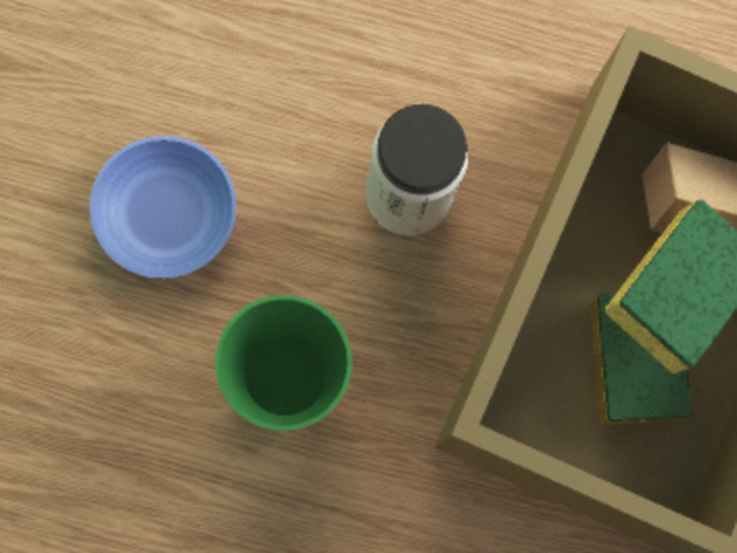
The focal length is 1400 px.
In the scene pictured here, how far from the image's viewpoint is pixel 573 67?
105.7 cm

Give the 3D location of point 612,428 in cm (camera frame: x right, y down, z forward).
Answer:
(17.6, 11.0, 100.3)

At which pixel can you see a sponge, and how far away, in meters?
(687, 286), 0.906 meters

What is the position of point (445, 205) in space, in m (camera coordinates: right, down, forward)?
(0.053, -0.049, 0.964)

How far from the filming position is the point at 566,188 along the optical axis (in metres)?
0.914

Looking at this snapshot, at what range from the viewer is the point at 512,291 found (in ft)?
2.997

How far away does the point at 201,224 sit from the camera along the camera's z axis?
3.337 ft

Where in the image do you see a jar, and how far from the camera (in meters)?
[416, 170], 0.903 meters

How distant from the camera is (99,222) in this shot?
1.000 meters

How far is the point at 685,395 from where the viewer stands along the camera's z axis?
38.46 inches

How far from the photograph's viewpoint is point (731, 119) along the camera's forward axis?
976 mm

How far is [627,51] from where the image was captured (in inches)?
36.78
